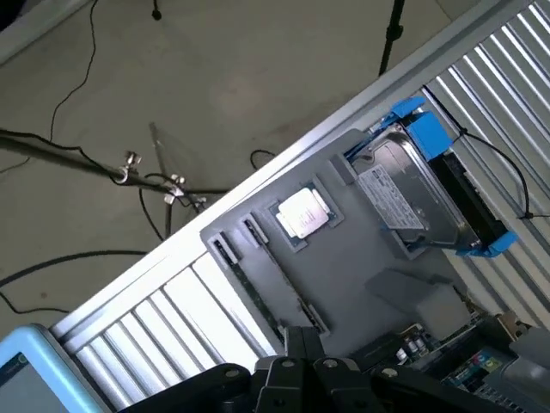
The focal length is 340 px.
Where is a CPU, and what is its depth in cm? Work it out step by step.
Position in the image: (301, 214)
Opposite edges: (282, 228), (322, 199)
Size in pixels = sqrt((322 - 282)^2 + (228 - 199)^2) = 49 px
True size: about 5.1 cm
Distance = focal length * true size / size in pixels = 340 * 5.1 / 49 = 35.4 cm
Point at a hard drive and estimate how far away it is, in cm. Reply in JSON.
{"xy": [417, 190], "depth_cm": 23.7}
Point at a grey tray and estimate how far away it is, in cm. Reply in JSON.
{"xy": [361, 259], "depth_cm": 35.9}
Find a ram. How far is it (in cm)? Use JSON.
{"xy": [256, 298], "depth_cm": 34.3}
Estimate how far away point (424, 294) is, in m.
0.230
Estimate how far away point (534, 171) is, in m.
0.375
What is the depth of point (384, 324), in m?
0.355
